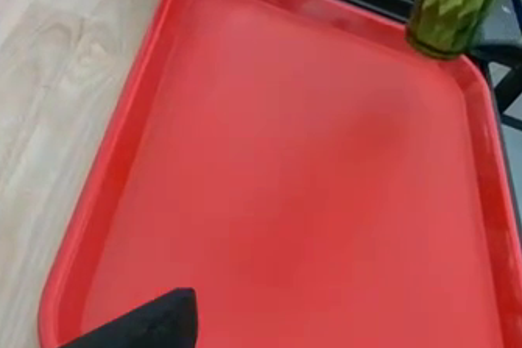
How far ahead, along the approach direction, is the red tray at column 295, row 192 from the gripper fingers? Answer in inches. 11.6 inches
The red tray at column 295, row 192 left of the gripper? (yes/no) yes
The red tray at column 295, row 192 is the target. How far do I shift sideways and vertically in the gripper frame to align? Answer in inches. left 1.6 inches, down 2.7 inches
